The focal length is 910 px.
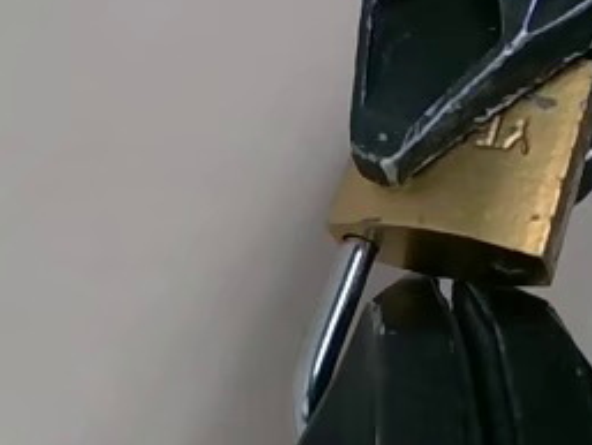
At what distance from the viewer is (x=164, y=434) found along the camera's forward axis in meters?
0.216

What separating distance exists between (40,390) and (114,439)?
0.024m

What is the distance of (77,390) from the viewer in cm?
22.5

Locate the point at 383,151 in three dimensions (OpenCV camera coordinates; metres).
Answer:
(0.008, -0.007, 0.086)

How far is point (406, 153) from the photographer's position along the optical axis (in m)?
0.086

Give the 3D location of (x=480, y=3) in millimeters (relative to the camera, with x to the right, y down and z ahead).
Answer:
(18, -21, 88)

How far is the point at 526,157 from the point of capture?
0.279 feet

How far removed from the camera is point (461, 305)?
0.081 meters

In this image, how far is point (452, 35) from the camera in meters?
0.088

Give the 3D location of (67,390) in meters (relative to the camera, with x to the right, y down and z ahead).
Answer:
(-0.055, 0.041, 0.225)

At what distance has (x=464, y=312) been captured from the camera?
0.080 m

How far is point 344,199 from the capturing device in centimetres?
9.1

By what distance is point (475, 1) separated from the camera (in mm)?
88

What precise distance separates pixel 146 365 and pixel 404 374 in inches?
6.40
